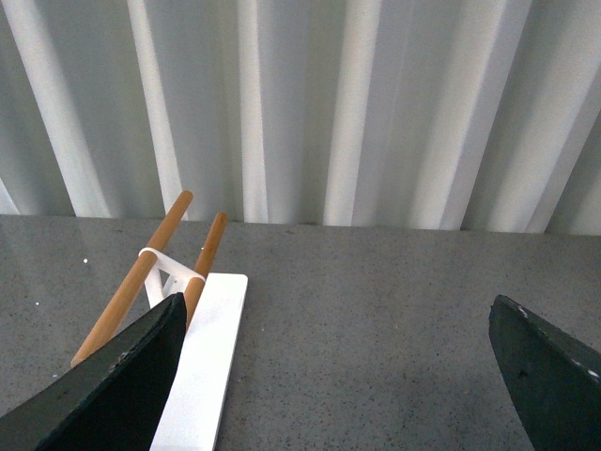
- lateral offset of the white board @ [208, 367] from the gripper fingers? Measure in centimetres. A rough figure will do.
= left 11
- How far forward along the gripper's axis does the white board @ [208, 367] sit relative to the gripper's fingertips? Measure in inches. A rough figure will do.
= 7
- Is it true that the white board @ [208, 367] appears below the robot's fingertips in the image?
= yes
